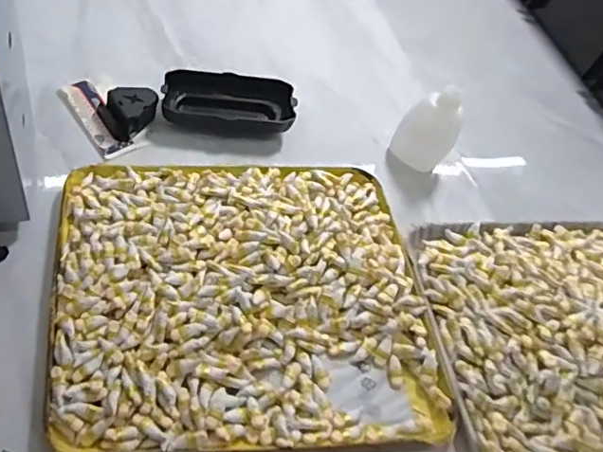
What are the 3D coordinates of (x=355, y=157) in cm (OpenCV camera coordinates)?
(4.1, -6.0, 48.7)

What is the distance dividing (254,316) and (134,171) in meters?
0.14

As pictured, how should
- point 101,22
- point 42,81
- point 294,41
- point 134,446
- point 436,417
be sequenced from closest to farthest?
point 134,446 < point 436,417 < point 42,81 < point 101,22 < point 294,41

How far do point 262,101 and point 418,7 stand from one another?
10.15 inches

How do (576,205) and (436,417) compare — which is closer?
(436,417)

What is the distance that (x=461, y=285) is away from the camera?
1.381ft

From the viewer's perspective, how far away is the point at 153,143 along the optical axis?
438 millimetres

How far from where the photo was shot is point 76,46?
47.2 cm

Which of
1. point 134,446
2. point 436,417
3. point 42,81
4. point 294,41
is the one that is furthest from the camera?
point 294,41

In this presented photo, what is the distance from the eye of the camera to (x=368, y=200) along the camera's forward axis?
17.62 inches

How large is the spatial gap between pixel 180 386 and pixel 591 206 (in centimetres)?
35.6

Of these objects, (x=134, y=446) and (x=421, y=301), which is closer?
(x=134, y=446)

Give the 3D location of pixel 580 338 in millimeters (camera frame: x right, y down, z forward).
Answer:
(170, 67, 413)

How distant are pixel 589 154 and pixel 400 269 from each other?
0.764ft

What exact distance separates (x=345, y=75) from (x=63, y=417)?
0.38 meters

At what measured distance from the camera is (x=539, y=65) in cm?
60.1

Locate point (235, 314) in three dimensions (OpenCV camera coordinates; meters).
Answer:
(-0.044, 0.054, 0.358)

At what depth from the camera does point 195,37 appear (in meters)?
0.52

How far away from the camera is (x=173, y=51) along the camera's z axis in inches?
19.56

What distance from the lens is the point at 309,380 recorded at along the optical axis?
365 millimetres

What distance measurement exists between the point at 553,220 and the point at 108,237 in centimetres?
33.9

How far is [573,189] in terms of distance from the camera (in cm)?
50.8
